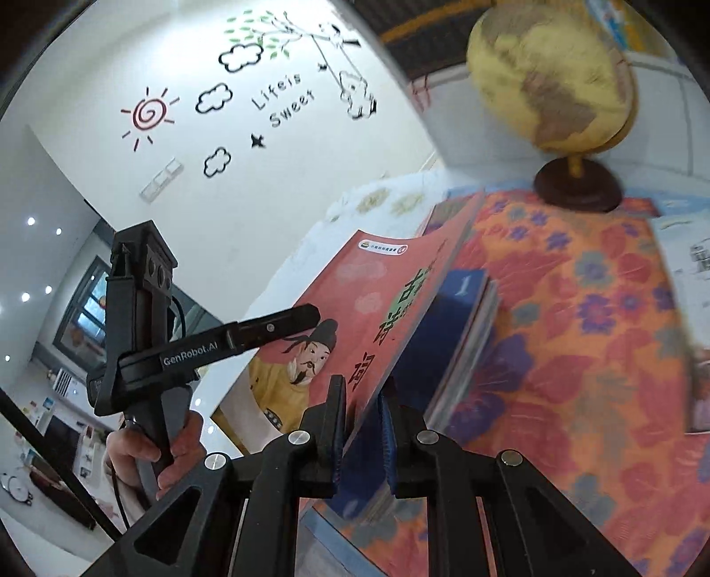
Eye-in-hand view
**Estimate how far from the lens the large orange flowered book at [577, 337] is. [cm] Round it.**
17 centimeters

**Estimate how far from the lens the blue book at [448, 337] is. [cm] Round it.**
20 centimeters

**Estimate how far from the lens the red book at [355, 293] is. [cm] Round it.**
21 centimeters

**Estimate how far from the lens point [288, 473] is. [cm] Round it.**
6 centimeters

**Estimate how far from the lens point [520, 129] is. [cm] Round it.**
20 centimeters

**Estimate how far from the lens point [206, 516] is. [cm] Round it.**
4 centimeters

